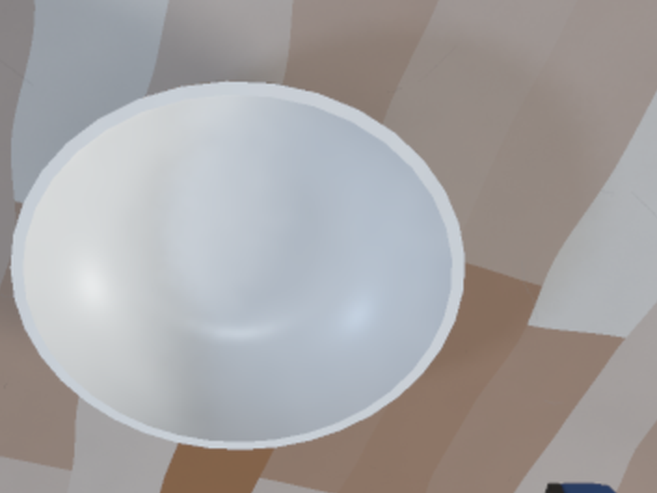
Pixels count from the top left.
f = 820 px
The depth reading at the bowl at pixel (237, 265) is 23.0 cm.
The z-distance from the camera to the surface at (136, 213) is 21.8 cm.
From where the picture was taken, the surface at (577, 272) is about 24.6 cm away.
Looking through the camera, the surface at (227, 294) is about 23.5 cm away.
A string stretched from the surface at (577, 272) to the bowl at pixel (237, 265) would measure 9.7 cm.
